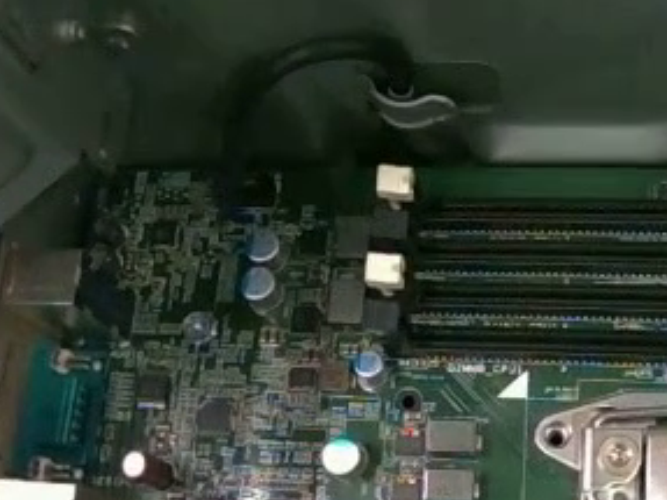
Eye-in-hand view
Distance, the spot at pixel column 214, row 426 to the spot at pixel column 396, row 463? I need it in centimetres. Number only. 4.1
How far would I have to move to get from the spot at pixel column 180, row 182 to the spot at pixel column 10, row 333 in a straight line? I need it in centimetres. Number only. 5.5
If I'm looking through this camera, how far away is the spot at pixel column 203, row 63? I need it in centimetres. Number only. 19.7
In the actual world, the spot at pixel column 36, row 322 is how far from the spot at pixel column 203, row 63? I need it in centimetres. Number only. 6.6
